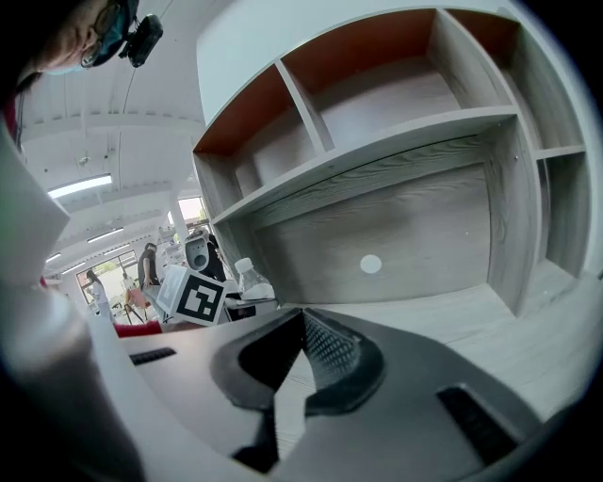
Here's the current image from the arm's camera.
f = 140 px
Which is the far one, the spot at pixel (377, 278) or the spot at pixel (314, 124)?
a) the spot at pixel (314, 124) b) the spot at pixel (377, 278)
b
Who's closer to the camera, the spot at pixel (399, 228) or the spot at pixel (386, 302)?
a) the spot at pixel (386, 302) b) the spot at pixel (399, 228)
b
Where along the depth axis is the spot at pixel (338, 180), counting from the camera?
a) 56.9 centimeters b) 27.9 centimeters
b
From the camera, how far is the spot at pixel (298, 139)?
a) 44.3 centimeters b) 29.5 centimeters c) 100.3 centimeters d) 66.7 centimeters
b
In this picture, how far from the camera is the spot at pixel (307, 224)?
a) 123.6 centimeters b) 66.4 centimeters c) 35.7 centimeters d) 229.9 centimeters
c
